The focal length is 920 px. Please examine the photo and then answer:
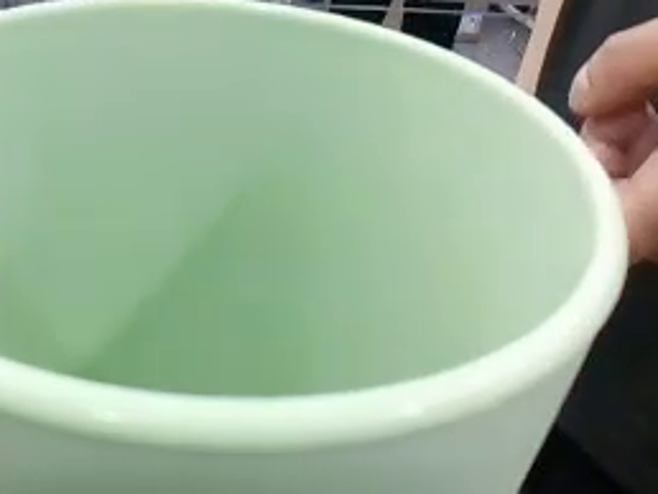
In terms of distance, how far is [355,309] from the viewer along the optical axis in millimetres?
125

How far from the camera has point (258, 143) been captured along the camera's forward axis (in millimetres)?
120

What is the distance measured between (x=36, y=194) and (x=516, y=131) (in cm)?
6.0

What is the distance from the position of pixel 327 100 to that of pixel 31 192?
0.040m

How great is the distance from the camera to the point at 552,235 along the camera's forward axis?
9.3 cm

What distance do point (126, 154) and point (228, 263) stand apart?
22mm

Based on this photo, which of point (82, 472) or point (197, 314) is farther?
point (197, 314)

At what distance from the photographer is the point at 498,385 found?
2.50 inches

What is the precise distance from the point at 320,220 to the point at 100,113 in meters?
0.032

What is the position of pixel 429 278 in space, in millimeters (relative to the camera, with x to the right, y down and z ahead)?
(13, 4, 115)

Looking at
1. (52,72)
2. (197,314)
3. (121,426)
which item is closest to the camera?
(121,426)

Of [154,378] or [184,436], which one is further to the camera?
[154,378]

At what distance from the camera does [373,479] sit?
0.062 meters

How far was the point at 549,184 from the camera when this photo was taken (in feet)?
0.312

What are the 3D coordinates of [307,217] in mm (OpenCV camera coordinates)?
(-3, -4, 124)

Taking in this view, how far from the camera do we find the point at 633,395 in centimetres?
40.6

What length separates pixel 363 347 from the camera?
126 millimetres

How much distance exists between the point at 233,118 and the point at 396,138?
0.071 ft

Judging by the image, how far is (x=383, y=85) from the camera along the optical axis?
0.368 ft

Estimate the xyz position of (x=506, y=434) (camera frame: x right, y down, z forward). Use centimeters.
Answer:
(1.4, 1.4, 6.8)

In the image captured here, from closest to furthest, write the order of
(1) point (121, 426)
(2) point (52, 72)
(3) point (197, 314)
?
(1) point (121, 426) < (2) point (52, 72) < (3) point (197, 314)
